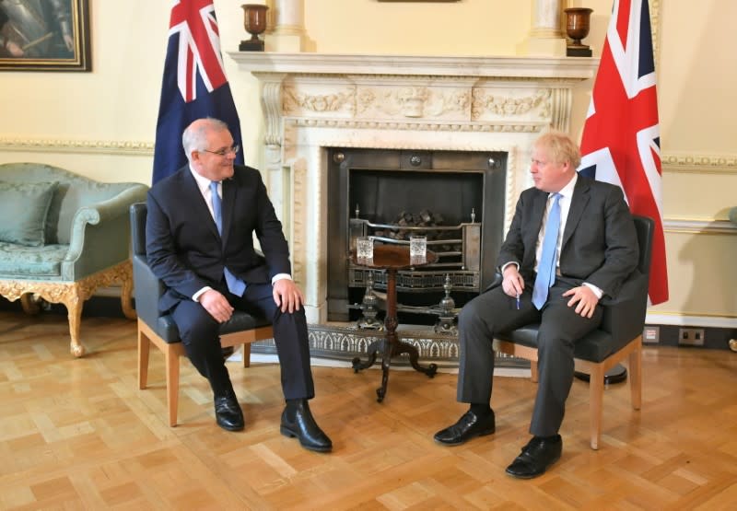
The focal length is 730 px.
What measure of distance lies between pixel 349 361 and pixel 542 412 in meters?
1.25

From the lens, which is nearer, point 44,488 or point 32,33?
point 44,488

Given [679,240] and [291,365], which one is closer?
[291,365]

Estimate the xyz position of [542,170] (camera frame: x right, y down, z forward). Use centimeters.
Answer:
(66, -32, 276)

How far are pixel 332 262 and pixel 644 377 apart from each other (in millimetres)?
1737

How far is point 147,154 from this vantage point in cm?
420

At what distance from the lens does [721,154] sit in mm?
3756

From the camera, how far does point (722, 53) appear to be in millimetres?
3664

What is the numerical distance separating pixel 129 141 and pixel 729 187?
10.8 ft

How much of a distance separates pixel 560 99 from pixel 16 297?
2.90 meters

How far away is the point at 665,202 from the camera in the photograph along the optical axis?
3850mm

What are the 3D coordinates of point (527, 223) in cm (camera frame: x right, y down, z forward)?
(64, -13, 291)

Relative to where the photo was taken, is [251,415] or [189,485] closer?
[189,485]

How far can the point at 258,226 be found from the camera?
3043 mm

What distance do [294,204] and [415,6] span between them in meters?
1.22

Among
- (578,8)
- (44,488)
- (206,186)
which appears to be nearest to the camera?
(44,488)

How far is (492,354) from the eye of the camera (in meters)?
2.76

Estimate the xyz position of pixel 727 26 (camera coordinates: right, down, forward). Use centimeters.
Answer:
(179, -115, 364)

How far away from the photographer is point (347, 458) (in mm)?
2605

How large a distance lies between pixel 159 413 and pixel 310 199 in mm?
1468

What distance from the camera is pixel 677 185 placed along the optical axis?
12.5 feet

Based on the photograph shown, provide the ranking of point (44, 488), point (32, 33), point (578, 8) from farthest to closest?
point (32, 33) → point (578, 8) → point (44, 488)

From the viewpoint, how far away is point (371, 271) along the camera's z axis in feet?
13.5
